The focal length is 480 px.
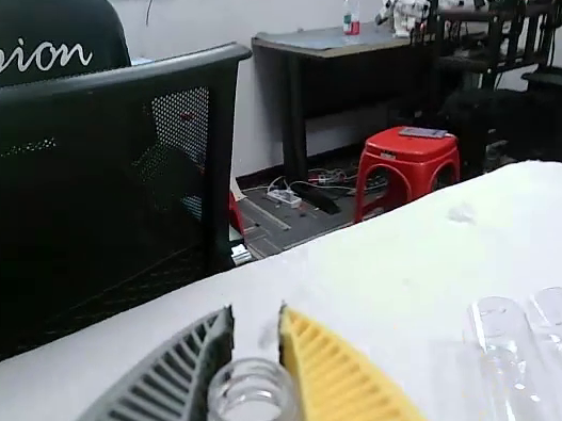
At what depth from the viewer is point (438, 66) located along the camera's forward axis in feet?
6.037

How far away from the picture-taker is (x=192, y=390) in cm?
9.5

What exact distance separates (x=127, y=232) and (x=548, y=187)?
477mm

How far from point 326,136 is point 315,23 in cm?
52.3

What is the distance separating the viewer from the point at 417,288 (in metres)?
0.398

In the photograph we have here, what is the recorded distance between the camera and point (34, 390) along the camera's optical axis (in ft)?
1.103

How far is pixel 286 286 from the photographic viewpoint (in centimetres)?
41.9

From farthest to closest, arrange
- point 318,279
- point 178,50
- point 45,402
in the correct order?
point 178,50, point 318,279, point 45,402

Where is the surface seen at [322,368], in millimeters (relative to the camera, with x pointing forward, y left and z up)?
(107, -9, -35)

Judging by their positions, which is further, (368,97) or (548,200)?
(368,97)

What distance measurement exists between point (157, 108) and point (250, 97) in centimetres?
177.8

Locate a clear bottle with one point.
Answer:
[253, 415]

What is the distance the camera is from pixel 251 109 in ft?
7.242

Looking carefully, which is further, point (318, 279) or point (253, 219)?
point (253, 219)

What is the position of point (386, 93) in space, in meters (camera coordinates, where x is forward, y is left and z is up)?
(2.417, -0.521, 0.579)

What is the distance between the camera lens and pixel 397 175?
1.649 meters

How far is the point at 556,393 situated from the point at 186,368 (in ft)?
0.887

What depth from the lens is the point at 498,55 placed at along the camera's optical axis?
1630 millimetres
